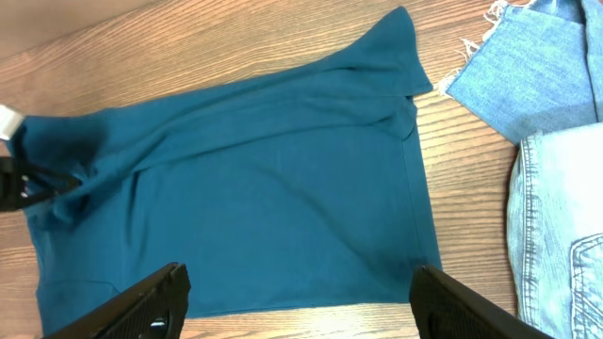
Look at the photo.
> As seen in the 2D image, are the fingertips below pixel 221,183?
yes
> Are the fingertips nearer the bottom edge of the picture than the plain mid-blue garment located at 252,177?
yes
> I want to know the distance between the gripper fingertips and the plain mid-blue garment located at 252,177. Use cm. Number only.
35.8
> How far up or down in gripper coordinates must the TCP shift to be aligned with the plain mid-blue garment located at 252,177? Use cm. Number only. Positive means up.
-12.7
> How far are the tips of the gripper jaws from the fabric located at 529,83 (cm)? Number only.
39.0
